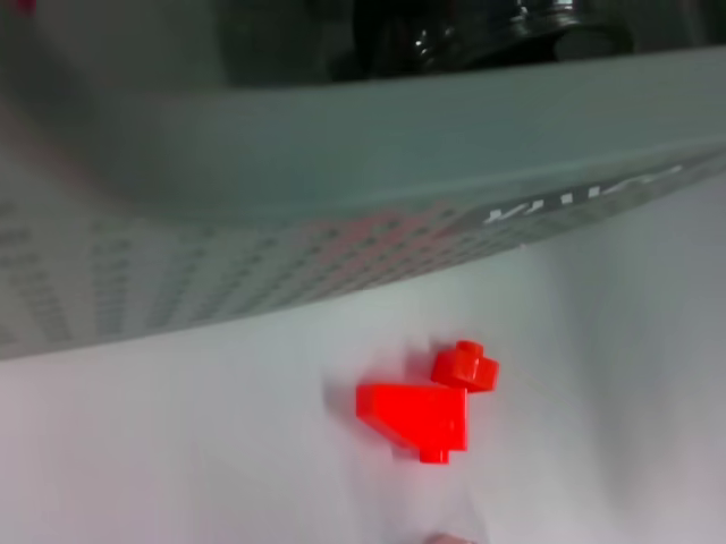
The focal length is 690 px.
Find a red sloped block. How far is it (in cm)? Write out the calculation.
Pixel: (420, 418)
Endpoints: (365, 420), (465, 426)
Size in the image = sqrt((465 - 365)**2 + (426 - 420)**2) = 100 px
True size ~ 3.1 cm
Distance = focal length * true size / size in the image = 690 * 3.1 / 100 = 21.4 cm
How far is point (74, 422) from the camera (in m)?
0.187
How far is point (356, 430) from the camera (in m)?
0.211
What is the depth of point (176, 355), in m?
0.199
